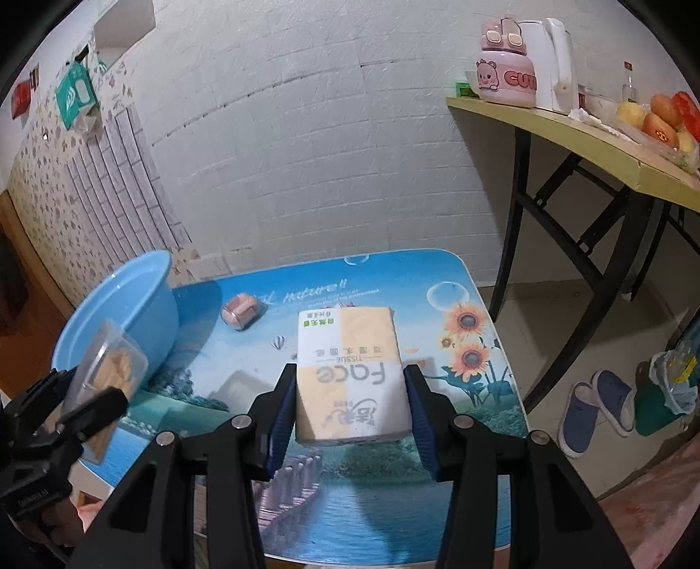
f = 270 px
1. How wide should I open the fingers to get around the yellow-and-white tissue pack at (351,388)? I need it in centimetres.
4.5 centimetres
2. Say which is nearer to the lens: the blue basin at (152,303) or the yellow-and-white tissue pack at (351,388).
the yellow-and-white tissue pack
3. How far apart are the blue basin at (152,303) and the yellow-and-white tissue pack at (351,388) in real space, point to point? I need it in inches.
10.0 inches
